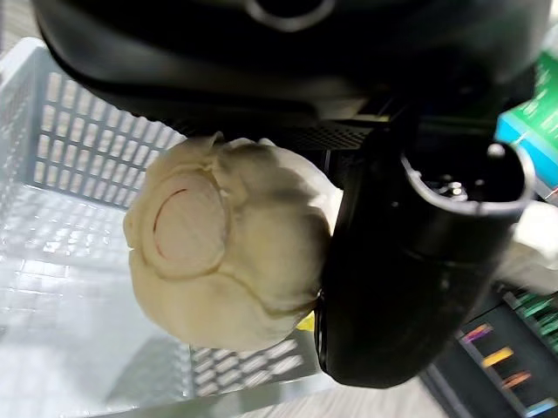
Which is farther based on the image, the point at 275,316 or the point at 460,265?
the point at 275,316

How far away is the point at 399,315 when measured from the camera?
0.201ft

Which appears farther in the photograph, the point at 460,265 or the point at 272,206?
the point at 272,206

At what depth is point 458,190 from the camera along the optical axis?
51 mm

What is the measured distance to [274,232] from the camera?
75 mm

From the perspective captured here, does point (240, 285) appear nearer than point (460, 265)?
No

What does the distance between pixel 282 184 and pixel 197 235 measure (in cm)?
2.9

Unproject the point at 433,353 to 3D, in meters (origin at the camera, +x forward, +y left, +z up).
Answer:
(0.068, -0.036, -0.034)

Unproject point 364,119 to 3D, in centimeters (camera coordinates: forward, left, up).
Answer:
(6.4, -1.7, 2.5)

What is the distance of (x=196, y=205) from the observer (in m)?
0.08

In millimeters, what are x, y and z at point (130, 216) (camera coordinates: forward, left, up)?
(93, 57, 2)

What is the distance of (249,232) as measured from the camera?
0.08 m

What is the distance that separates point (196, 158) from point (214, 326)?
5.2 cm

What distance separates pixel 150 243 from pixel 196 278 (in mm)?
20

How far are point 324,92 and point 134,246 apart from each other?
78 mm

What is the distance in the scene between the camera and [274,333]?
82mm

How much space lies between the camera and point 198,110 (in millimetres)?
64

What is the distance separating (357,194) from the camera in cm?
6.1

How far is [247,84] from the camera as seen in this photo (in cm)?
5.3

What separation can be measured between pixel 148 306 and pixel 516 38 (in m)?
0.11

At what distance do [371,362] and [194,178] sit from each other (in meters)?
0.07
